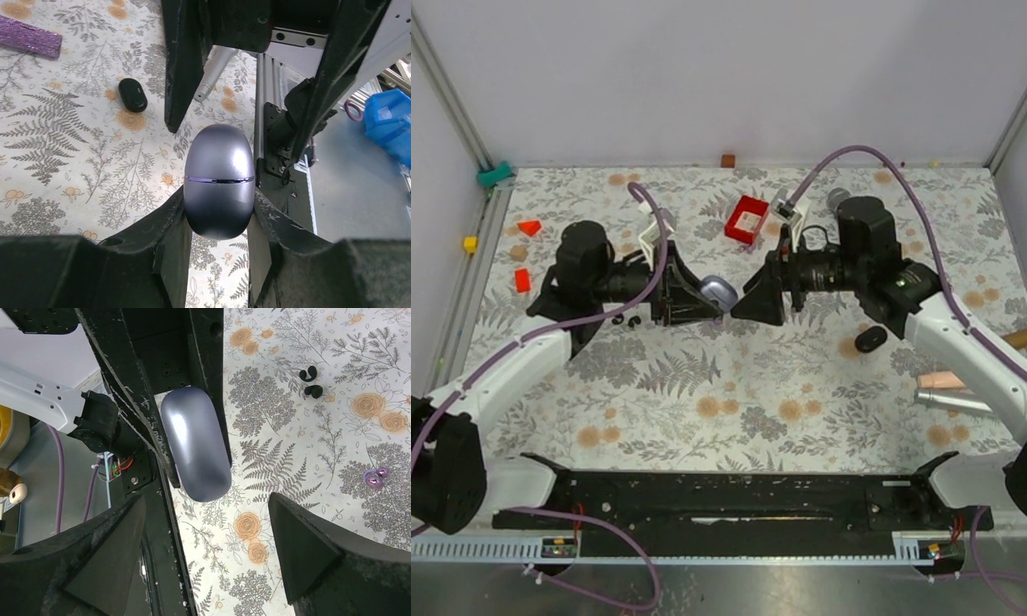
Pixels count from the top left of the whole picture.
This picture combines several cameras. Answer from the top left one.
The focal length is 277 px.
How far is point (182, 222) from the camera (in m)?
0.11
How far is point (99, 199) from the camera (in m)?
0.36
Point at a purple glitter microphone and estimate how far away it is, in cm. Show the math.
Location: (4, 29)
Edge pixels: (1, 44), (7, 17)
Size in the image = √((7 - 1)² + (44 - 17)²) = 28 px
Real size ≈ 3.9 cm
Distance = focal length × real size / size in the image = 277 × 3.9 / 28 = 38.6 cm
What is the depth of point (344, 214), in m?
0.58
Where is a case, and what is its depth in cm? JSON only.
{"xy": [218, 182], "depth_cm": 9.5}
